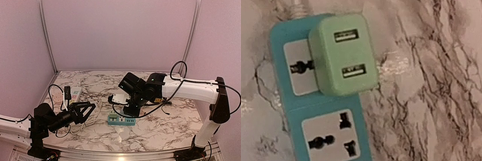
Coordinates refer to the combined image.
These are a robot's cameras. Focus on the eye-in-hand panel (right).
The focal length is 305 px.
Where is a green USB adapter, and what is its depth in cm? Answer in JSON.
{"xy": [340, 55], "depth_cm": 14.8}
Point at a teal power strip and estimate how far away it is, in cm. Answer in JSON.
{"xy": [321, 131], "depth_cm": 19.5}
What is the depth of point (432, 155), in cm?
24.9
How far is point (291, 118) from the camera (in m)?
0.191
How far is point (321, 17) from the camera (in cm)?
18.9
